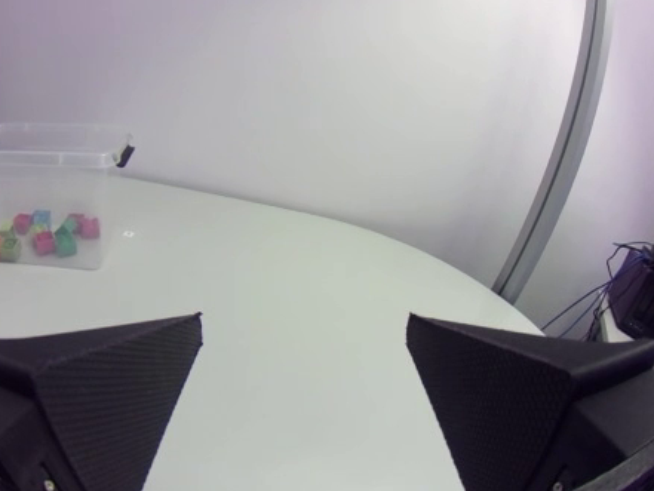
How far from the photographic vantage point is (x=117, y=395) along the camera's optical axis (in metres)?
0.054

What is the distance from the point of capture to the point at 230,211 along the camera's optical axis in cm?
69.4

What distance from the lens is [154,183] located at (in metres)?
0.728

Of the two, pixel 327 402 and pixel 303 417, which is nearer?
pixel 303 417

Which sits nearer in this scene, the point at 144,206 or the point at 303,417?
the point at 303,417

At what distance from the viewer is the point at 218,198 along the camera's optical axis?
0.743 meters

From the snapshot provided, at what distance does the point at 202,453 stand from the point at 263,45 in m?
0.727

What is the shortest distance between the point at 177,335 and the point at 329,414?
288mm

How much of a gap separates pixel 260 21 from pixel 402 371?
0.713m

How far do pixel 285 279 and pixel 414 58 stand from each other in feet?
1.842

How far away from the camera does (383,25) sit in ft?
2.048

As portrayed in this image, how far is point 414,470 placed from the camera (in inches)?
10.86

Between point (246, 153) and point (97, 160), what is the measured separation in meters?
0.449

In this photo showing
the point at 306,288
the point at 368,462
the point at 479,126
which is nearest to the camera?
the point at 368,462

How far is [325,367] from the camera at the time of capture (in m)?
0.385

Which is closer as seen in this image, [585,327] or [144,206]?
[144,206]

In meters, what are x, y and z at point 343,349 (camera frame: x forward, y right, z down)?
(0.421, 0.022, 0.134)

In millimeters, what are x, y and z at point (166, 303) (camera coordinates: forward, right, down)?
(397, -206, 76)

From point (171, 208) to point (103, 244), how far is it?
0.814 feet

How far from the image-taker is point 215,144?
2.372 feet

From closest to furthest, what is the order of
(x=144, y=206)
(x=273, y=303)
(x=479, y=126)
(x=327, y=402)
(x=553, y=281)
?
(x=327, y=402) < (x=273, y=303) < (x=144, y=206) < (x=479, y=126) < (x=553, y=281)

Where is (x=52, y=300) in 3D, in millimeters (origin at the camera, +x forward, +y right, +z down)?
(320, -346, 73)

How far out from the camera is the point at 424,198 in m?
0.825
